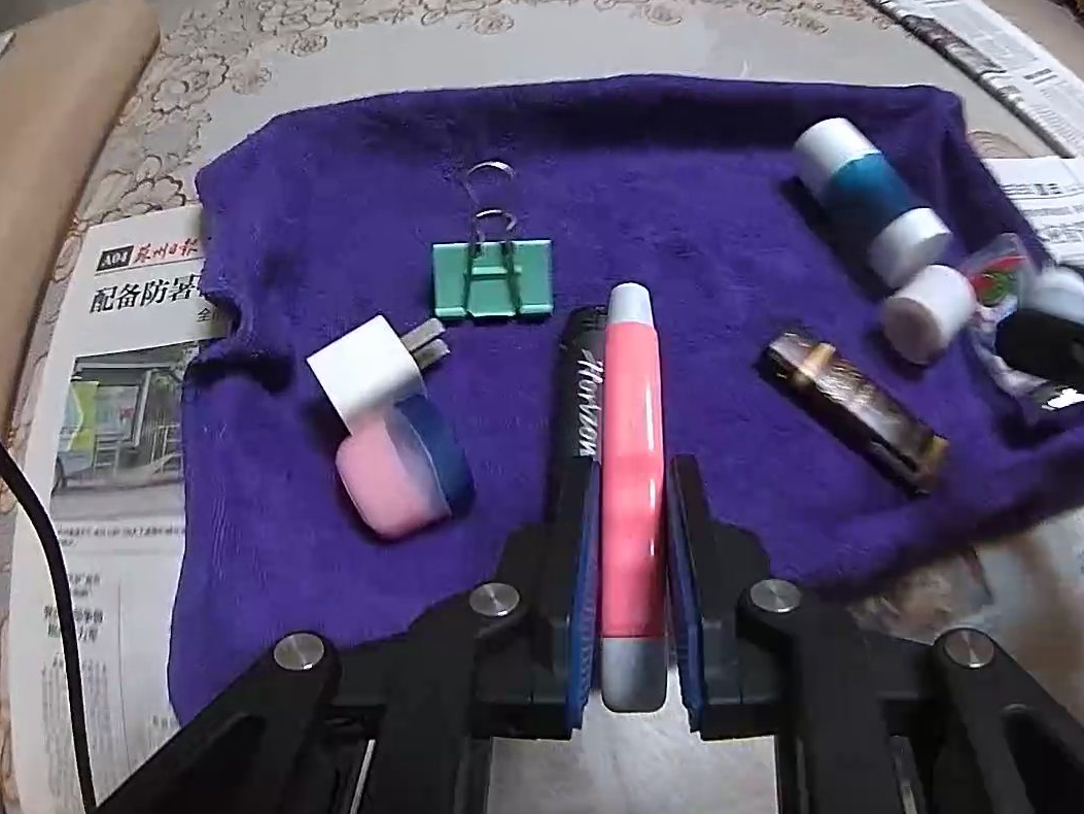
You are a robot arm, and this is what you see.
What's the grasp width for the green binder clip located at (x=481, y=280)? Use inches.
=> Approx. 1.6 in
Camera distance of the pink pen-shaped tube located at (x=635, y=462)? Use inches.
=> Approx. 4.5 in
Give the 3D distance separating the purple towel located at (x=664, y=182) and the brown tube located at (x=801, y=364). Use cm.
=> Approx. 10.7 cm
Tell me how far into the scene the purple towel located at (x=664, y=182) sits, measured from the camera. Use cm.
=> Approx. 27.6 cm
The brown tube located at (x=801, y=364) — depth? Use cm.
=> Approx. 21.6 cm
